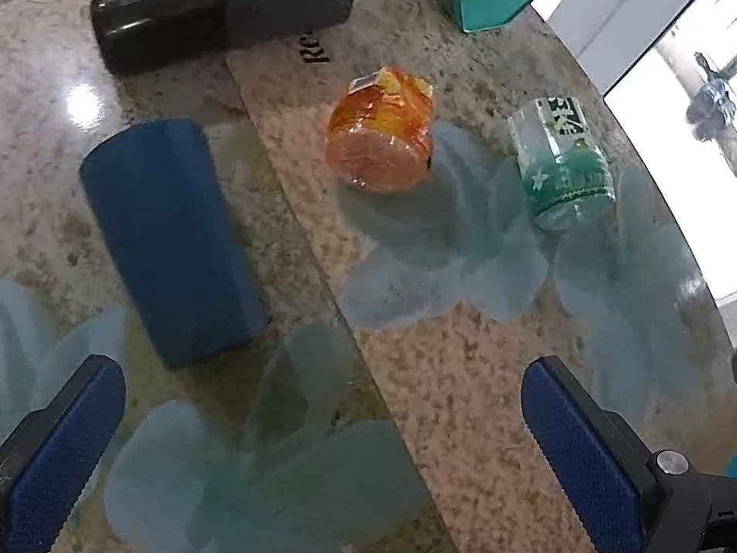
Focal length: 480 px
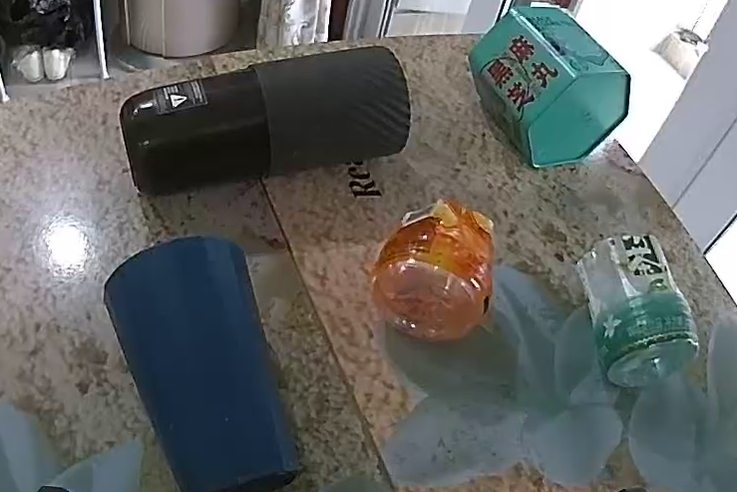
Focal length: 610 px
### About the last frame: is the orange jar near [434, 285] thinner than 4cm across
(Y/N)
N

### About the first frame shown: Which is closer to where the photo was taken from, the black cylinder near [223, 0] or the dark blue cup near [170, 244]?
The dark blue cup

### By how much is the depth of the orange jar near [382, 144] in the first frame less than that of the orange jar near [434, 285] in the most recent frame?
5.7cm

